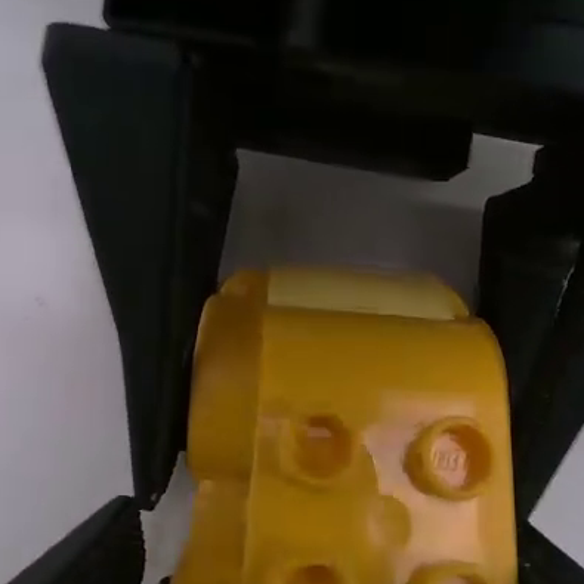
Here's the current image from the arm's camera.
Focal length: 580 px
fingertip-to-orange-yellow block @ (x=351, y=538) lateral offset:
0.6 cm right.
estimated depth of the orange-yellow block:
6.9 cm.
